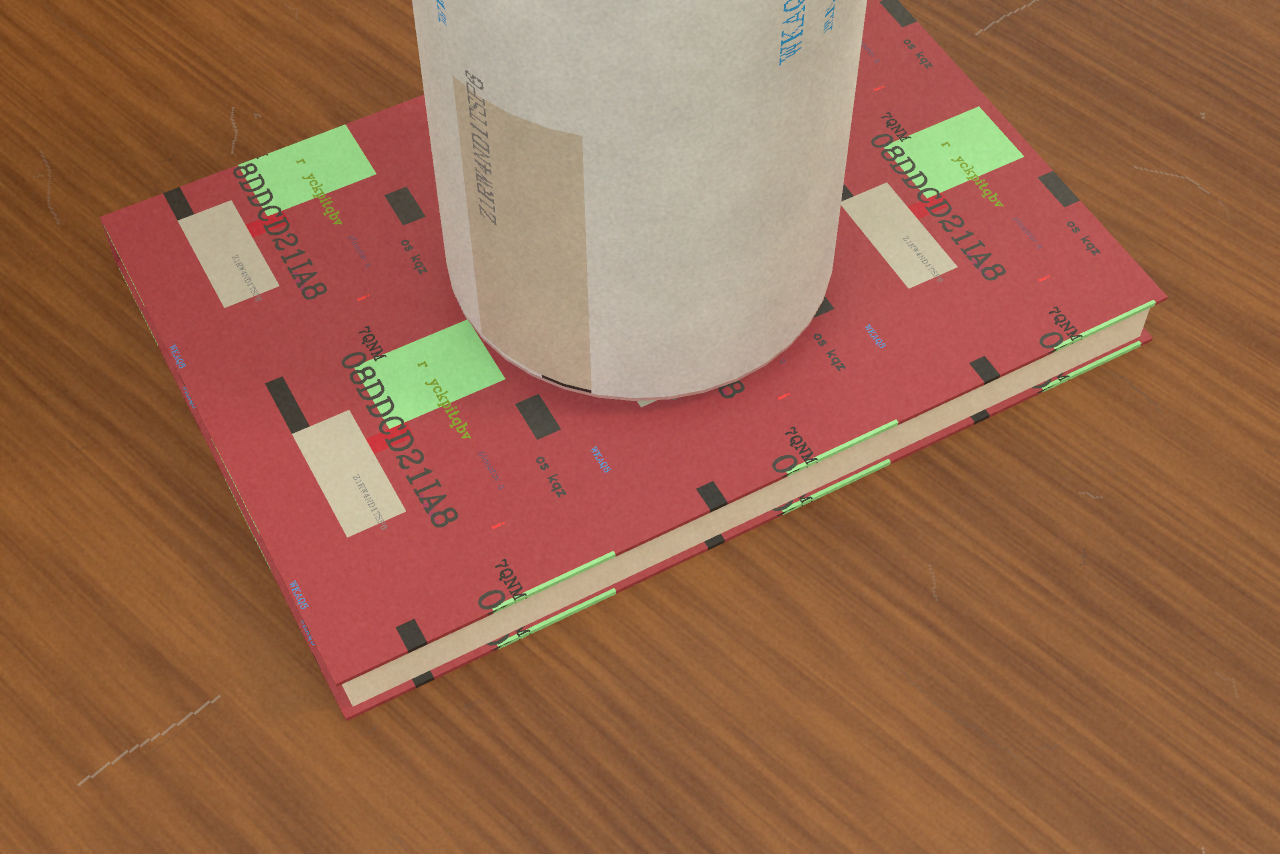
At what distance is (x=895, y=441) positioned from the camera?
0.35 meters

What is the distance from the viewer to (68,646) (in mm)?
331

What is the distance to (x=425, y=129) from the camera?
1.260 ft

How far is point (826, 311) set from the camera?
0.36 metres

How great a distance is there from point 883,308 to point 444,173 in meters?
0.09

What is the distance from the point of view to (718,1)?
26.4cm

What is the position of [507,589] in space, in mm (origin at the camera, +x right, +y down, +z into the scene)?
(-23, 28, 322)

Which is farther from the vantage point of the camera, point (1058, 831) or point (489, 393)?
point (489, 393)

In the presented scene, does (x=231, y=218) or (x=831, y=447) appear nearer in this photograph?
(x=831, y=447)

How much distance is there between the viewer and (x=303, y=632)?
33.1 centimetres

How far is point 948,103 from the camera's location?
388 mm

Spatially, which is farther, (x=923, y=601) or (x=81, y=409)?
(x=81, y=409)

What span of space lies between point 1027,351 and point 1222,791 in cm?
8.7

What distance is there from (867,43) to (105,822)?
21.8 centimetres

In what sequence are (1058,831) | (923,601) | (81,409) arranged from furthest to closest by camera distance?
1. (81,409)
2. (923,601)
3. (1058,831)

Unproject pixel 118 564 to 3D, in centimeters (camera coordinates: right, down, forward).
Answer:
(-9.4, 2.5, 34.1)

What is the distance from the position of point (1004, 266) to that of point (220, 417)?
0.15 meters

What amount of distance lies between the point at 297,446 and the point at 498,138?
0.08 meters

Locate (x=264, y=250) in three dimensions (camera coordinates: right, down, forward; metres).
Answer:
(-0.073, -0.034, 0.365)

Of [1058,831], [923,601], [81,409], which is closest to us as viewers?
[1058,831]

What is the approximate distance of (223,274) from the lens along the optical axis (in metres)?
0.36

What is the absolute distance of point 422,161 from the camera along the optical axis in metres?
0.38

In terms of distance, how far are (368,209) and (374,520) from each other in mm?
73
